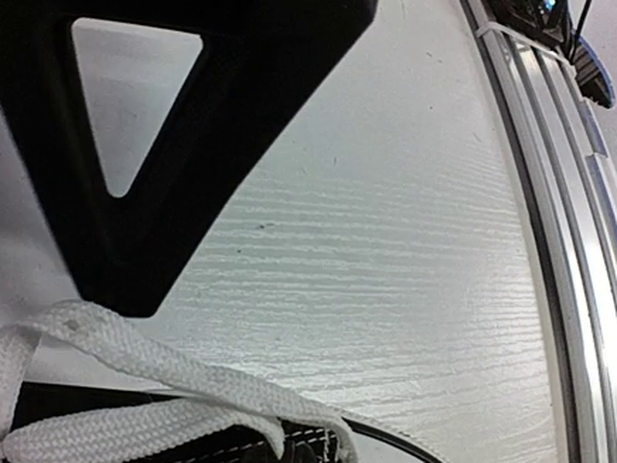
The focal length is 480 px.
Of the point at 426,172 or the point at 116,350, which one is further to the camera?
the point at 426,172

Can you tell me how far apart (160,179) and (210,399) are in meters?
0.044

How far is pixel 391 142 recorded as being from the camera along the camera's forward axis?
0.686ft

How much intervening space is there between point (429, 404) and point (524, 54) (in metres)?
0.237

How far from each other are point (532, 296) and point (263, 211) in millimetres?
137

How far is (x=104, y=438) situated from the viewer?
0.071 meters

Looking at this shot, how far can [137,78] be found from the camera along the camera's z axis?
0.165 meters

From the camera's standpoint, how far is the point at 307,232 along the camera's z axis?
172 millimetres

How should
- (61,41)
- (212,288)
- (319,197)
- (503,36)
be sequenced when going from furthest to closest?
(503,36)
(319,197)
(212,288)
(61,41)

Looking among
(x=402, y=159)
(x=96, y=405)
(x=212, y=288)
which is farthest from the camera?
(x=402, y=159)

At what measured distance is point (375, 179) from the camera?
7.73 inches

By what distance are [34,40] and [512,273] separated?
21.1 cm

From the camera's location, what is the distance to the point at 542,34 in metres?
0.303

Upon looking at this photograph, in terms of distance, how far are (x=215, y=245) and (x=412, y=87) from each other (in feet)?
0.451

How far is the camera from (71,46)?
0.070 meters

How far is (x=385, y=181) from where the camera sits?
19.8 centimetres

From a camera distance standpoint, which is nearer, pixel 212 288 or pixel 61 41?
pixel 61 41

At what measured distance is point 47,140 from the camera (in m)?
0.074

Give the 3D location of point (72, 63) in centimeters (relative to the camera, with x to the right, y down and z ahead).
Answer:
(-4.0, -2.8, 7.2)

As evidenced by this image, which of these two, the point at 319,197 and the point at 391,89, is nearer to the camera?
the point at 319,197

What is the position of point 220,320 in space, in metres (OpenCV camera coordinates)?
(-0.027, 0.028, 0.146)

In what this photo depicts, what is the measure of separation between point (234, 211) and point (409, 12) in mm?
180

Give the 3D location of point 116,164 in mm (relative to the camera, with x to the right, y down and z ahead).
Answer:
(-63, -22, 149)
